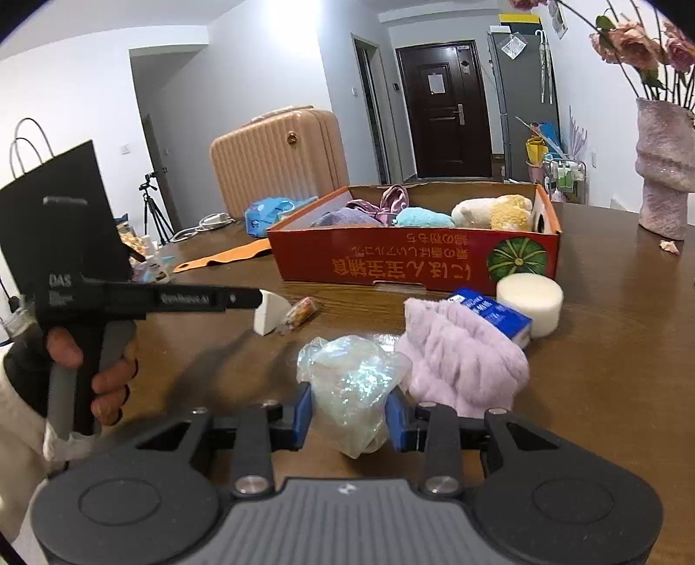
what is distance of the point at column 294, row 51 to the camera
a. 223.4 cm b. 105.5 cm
a
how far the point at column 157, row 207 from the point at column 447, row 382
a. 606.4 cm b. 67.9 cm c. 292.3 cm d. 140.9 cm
c
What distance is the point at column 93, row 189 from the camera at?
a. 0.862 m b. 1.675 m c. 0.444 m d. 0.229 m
c
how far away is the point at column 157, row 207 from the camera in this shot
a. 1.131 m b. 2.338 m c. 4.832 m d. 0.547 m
b
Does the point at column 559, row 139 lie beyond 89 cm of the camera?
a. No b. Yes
b
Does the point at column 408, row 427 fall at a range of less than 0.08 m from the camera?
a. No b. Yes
a
